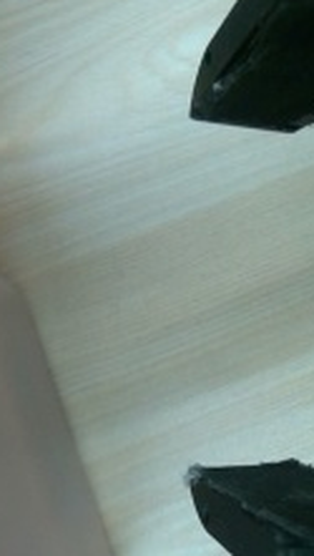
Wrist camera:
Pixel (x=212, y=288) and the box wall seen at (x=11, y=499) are 12.9 cm apart.
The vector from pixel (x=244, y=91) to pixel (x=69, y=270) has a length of 15.8 cm.
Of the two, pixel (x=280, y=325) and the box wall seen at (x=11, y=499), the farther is pixel (x=280, y=325).
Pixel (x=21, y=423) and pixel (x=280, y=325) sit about 11.7 cm from each other.
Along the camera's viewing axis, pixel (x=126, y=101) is 24.7 cm out.
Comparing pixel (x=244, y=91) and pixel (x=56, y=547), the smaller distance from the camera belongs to pixel (x=244, y=91).
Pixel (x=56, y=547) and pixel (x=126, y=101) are 18.1 cm apart.
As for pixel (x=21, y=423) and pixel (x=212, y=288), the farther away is pixel (x=212, y=288).
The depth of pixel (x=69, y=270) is 23.5 cm.
